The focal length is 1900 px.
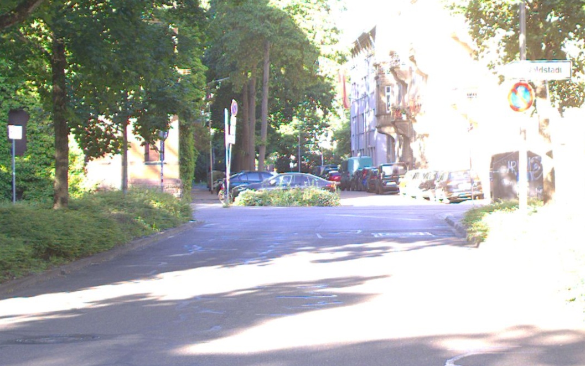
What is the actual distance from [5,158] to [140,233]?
35402 mm

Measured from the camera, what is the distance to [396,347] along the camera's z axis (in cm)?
1670

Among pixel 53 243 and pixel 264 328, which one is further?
pixel 53 243

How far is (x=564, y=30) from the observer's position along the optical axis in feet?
124

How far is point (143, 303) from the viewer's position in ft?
75.0

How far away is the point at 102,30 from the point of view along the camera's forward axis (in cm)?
3760

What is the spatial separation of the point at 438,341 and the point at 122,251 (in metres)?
19.0

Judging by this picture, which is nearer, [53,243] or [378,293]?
[378,293]

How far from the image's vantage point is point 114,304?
23.0 m

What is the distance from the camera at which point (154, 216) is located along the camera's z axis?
41494 mm

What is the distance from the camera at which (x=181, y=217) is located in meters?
46.9

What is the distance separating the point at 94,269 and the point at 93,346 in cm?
1430

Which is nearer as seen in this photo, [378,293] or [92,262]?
[378,293]

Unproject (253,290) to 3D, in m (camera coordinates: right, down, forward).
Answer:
(-0.50, 1.38, 24.58)

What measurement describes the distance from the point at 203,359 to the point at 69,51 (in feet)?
86.9

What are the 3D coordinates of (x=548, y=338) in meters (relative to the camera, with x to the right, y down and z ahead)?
(2.37, 1.42, 17.46)

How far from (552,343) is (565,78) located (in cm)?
1895

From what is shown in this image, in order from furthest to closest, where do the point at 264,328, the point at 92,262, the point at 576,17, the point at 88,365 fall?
1. the point at 576,17
2. the point at 92,262
3. the point at 264,328
4. the point at 88,365

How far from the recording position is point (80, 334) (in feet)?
61.0

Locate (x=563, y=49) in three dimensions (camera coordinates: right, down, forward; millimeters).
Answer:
(5794, -2832, 40369)

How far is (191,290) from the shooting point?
81.9ft

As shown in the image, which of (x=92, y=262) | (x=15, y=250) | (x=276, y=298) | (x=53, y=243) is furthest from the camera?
(x=92, y=262)

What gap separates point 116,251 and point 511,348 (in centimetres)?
1928
